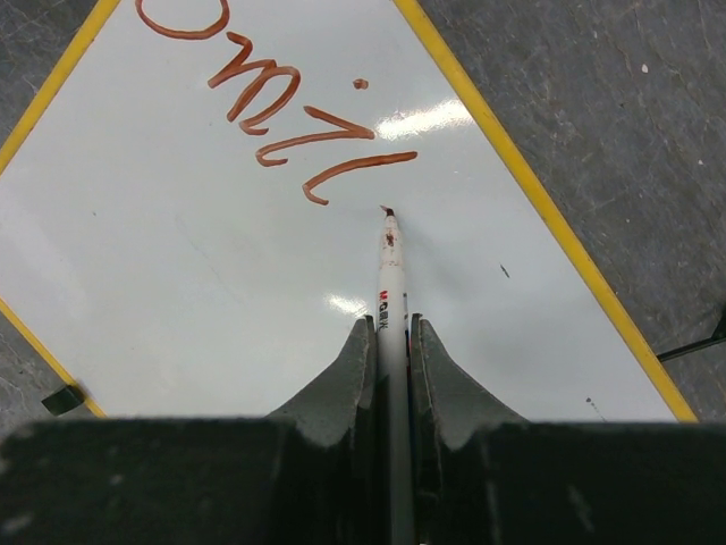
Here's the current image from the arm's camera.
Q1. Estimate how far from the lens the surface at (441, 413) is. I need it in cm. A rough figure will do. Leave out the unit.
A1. 7

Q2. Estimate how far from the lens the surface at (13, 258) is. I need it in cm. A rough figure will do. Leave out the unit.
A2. 27

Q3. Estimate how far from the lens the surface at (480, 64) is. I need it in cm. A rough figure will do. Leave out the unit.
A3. 38

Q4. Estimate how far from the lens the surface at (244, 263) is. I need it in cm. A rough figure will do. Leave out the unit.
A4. 22

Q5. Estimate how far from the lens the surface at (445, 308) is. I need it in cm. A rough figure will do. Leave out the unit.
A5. 20

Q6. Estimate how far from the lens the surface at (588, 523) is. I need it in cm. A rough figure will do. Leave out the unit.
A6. 3

